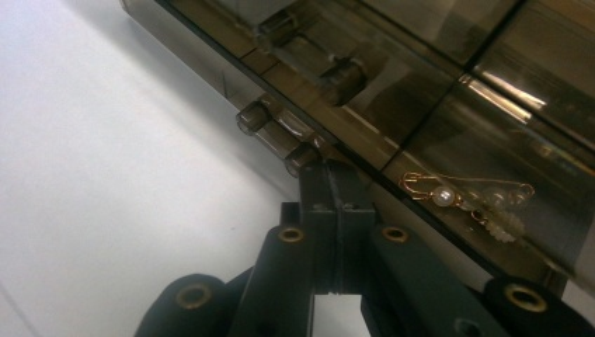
Can you tell how far the small round knob at (x=302, y=157) is from the camera?
9.5 centimeters

Can you tell how far the pearl at (x=444, y=194) is from the camera?
7.6 centimeters

Can you tell how far the spot at (x=77, y=198) is from the camera?
11.3 centimeters

